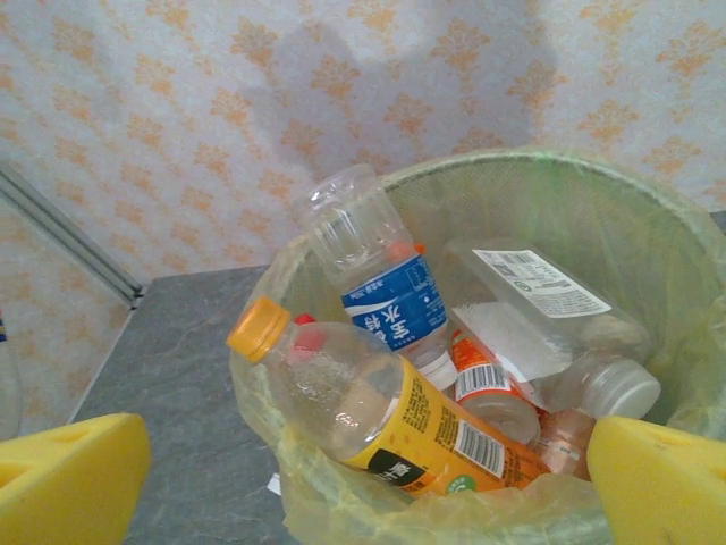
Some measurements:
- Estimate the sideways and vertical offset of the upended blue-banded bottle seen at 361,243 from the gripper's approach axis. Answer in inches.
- left 0.2 inches / down 1.5 inches
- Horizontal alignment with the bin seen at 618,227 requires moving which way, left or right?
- right
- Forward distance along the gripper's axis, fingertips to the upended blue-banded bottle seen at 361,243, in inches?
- roughly 7.6 inches
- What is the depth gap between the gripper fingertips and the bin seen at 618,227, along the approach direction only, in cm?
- roughly 20.9 centimeters
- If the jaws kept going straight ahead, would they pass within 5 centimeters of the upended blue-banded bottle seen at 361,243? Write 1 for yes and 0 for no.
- 1
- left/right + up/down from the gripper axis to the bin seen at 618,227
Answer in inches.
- right 6.6 inches / down 1.3 inches
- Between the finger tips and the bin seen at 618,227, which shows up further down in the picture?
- the finger tips
